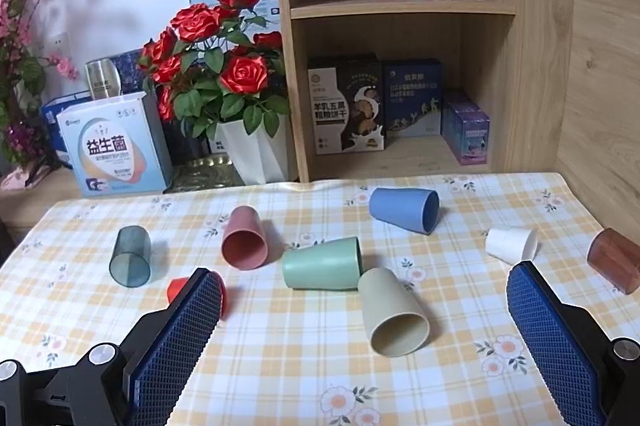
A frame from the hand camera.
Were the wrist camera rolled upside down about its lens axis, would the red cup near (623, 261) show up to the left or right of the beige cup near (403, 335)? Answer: left
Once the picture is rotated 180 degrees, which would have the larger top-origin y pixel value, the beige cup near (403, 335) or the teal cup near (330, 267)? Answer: the teal cup
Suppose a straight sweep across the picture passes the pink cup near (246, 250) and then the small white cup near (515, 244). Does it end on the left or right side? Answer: right
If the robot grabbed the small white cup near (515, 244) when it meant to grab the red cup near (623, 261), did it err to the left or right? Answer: left
